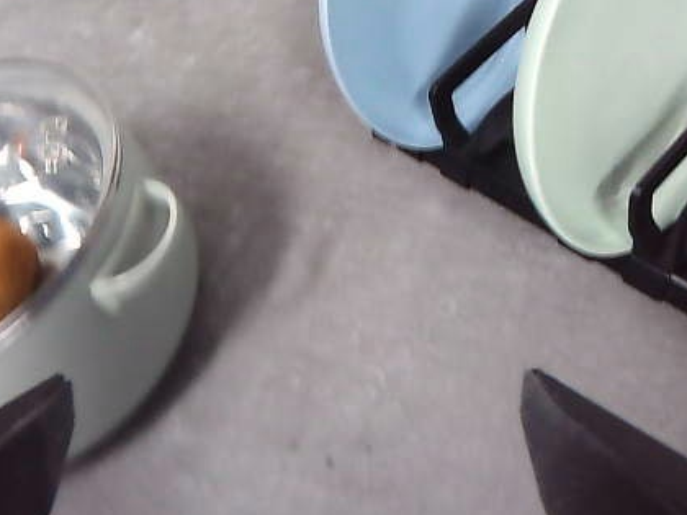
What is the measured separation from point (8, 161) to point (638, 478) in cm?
50.4

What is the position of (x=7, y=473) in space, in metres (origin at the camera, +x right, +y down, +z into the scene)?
(-0.045, 0.029, 0.099)

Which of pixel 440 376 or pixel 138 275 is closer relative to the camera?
pixel 138 275

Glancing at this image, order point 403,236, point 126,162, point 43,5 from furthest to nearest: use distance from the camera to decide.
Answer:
point 43,5 → point 403,236 → point 126,162

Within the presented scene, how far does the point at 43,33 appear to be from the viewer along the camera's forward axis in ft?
2.464

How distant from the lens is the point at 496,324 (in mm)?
454

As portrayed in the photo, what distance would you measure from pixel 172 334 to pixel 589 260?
0.259m

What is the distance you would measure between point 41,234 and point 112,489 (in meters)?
0.196

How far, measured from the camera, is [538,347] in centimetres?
44.0

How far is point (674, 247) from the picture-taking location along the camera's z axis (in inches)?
16.79

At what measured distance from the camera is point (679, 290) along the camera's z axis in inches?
16.60

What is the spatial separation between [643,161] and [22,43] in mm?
619

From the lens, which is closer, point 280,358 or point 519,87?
point 519,87

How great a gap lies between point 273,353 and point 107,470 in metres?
0.124

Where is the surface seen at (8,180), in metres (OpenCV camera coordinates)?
(-0.240, -0.055, 0.518)

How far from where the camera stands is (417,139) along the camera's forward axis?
496 millimetres

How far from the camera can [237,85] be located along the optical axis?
63.3cm

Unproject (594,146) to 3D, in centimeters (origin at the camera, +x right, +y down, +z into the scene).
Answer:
(13.7, -6.1, 41.4)

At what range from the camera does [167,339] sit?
450 mm

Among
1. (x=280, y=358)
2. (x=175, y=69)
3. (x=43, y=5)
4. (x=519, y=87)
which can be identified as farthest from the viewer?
(x=43, y=5)

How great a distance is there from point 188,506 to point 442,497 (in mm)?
144

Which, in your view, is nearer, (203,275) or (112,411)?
(112,411)

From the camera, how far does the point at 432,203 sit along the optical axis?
515 mm
